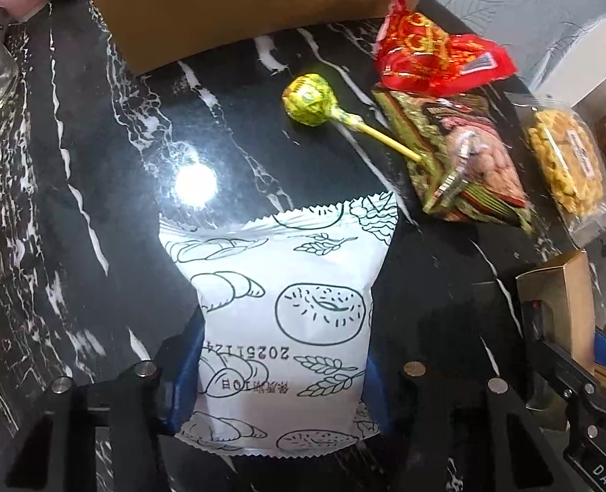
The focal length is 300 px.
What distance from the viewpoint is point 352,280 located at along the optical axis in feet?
0.296

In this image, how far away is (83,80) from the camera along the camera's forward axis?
15.0cm

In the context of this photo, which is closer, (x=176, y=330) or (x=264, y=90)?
(x=176, y=330)

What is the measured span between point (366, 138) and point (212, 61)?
11.1cm

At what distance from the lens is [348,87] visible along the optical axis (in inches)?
6.42

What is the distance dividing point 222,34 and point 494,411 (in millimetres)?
226

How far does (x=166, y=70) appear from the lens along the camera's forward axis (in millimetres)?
155

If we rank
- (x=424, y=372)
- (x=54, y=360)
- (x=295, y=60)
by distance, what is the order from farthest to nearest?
(x=295, y=60)
(x=54, y=360)
(x=424, y=372)

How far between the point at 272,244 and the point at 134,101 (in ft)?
0.466

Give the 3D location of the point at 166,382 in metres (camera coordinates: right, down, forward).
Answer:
(-0.037, 0.038, 0.070)

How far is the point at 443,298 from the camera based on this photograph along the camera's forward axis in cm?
14.5

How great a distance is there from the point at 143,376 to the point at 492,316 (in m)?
0.174

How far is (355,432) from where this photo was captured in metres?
0.089

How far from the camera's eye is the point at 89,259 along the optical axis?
130 millimetres

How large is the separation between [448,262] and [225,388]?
0.416 ft

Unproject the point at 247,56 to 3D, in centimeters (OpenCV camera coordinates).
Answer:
(-3.4, -12.3, 16.2)

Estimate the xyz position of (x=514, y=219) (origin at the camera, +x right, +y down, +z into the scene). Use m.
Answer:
(0.107, -0.012, 0.122)

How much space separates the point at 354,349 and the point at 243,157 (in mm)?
110

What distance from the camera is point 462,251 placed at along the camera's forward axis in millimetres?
151

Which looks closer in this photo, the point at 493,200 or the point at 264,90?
the point at 493,200

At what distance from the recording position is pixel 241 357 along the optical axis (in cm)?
8.5

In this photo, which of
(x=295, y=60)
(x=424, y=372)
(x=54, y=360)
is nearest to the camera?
(x=424, y=372)

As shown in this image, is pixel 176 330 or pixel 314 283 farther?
pixel 176 330
